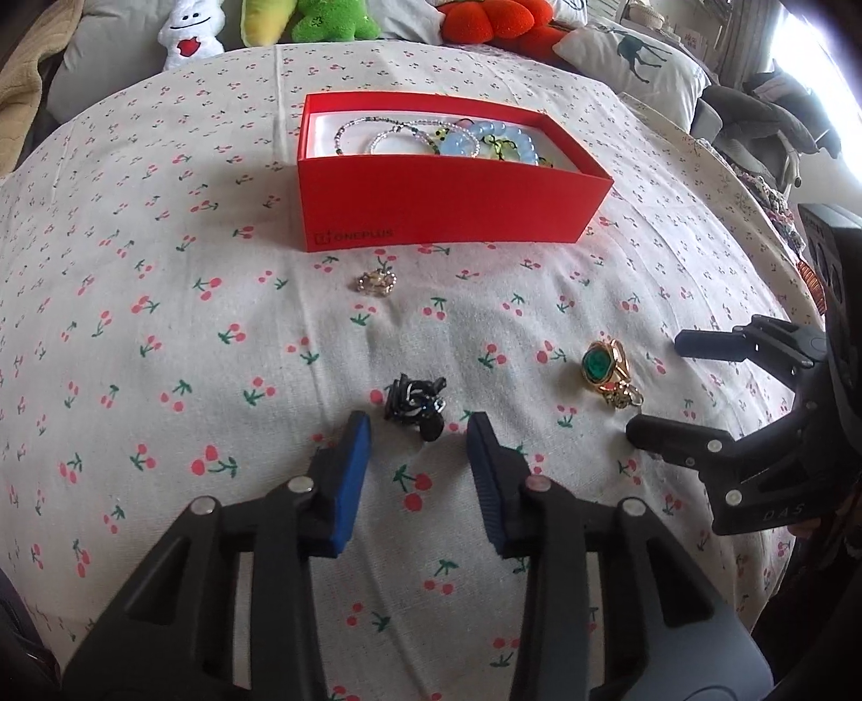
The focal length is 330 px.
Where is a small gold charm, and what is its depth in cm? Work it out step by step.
Pixel: (376, 281)
Endpoints: (356, 282), (396, 282)
Span in the image = 396 - 356 = 40 px
Actual span ~ 1.9 cm
Distance from the camera = focal length * actual span / span in the image = 330 * 1.9 / 40 = 15.7 cm
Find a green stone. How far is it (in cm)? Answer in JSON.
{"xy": [598, 367], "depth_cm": 14.0}
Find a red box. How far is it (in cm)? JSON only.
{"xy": [431, 211], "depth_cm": 15.9}
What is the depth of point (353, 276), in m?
0.16
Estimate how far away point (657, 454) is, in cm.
12.2
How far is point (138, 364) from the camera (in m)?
0.11
